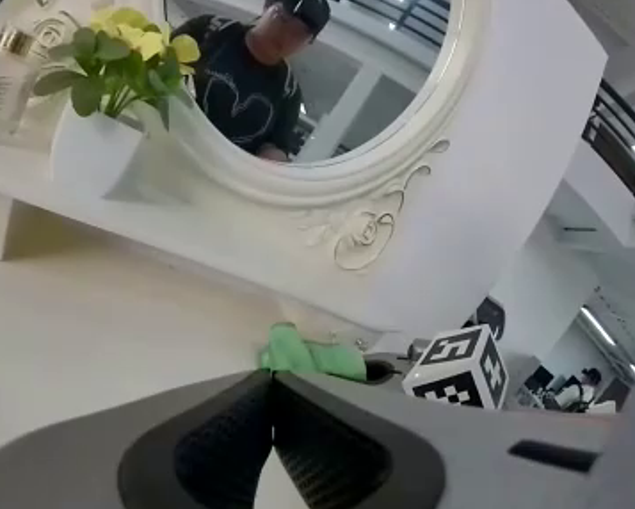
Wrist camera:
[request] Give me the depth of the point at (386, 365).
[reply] about 30.6 cm
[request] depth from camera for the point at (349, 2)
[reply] about 253.3 cm
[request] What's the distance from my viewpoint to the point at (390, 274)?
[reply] about 57.1 cm
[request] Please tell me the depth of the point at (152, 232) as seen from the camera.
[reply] about 20.2 cm
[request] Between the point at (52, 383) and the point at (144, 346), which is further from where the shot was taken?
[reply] the point at (144, 346)
